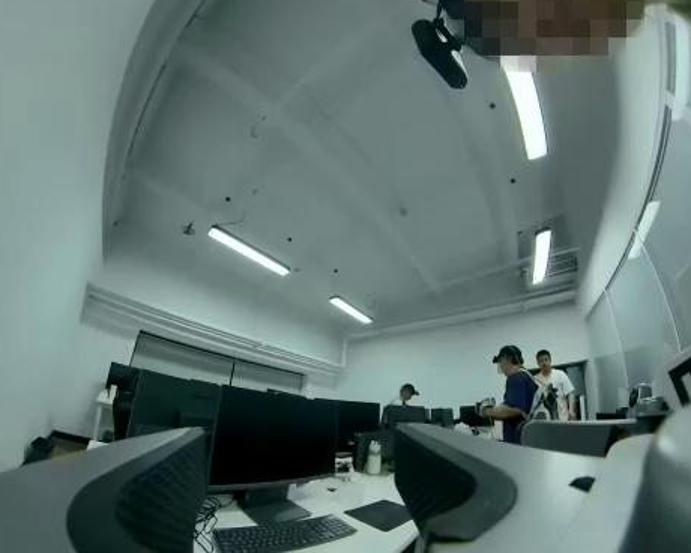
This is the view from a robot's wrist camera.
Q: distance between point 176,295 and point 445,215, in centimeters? approx. 407.0 cm
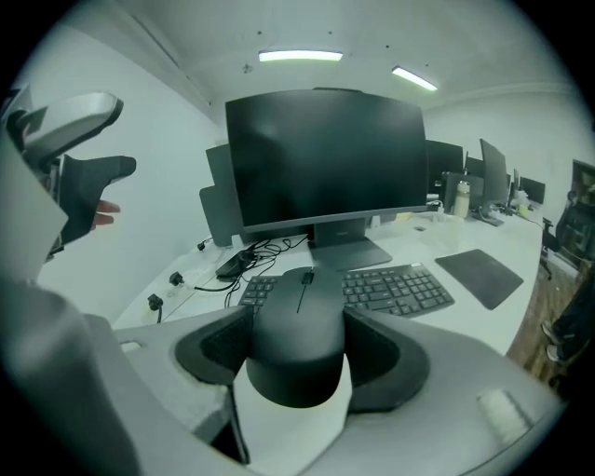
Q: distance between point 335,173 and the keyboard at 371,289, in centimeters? approx. 25.8 cm
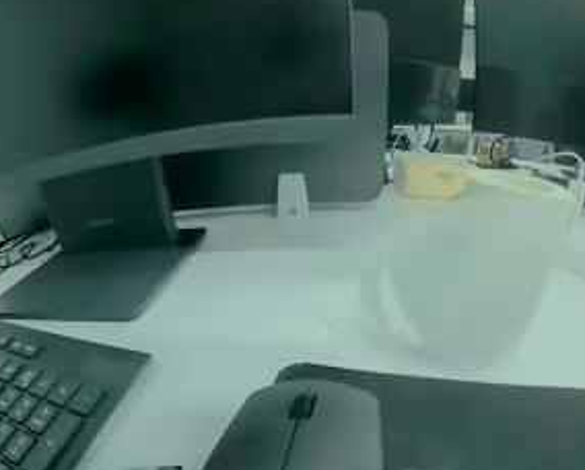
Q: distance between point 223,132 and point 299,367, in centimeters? approx. 16.5 cm
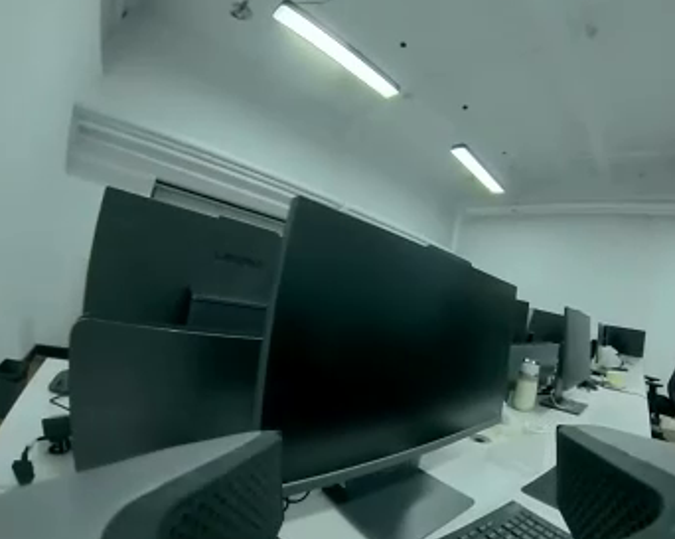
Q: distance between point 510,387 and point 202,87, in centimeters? approx. 362.8 cm
